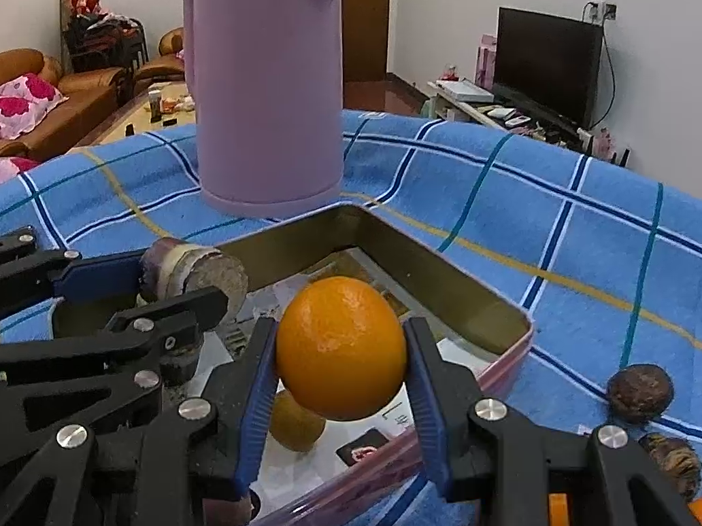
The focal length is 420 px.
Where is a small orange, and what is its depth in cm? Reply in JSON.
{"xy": [339, 335], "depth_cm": 10.4}
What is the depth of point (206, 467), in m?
0.07
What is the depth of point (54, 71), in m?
2.77
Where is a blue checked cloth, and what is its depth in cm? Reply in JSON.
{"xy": [622, 268], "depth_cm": 25.8}
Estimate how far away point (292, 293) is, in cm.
26.0
